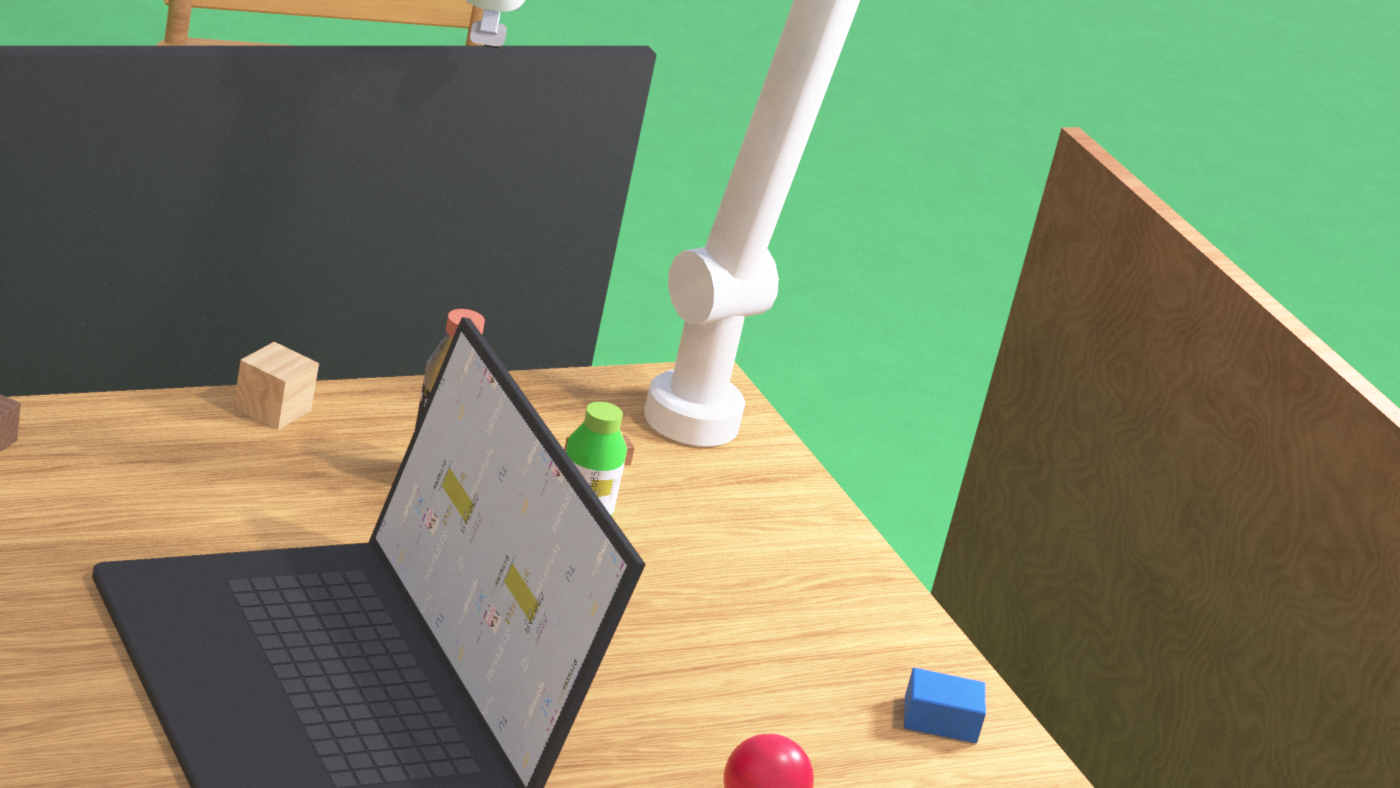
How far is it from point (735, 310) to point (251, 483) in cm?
45.0

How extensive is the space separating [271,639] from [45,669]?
17.1 cm

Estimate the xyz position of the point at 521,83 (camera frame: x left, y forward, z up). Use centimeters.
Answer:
(17.2, 298.4, 30.0)

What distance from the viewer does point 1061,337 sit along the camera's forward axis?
2.957 meters

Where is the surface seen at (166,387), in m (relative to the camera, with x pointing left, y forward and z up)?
(0.516, 2.993, 0.006)

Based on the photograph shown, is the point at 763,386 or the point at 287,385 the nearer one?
the point at 287,385

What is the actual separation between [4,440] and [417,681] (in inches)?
17.10

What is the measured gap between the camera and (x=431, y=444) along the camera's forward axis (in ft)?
7.922

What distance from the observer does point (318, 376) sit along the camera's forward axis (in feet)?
10.048

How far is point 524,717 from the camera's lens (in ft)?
7.347

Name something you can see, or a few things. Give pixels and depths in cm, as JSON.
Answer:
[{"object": "laptop", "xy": [396, 616], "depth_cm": 239.6}]

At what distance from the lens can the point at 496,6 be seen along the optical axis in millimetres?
2845

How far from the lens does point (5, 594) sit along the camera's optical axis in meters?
2.338

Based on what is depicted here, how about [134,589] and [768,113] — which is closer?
[134,589]

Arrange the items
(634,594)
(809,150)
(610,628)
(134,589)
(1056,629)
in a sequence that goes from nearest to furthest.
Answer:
(610,628), (134,589), (634,594), (1056,629), (809,150)

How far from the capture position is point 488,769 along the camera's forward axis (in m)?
2.248

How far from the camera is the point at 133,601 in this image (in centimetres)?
234.3

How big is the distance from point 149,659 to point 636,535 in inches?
18.76
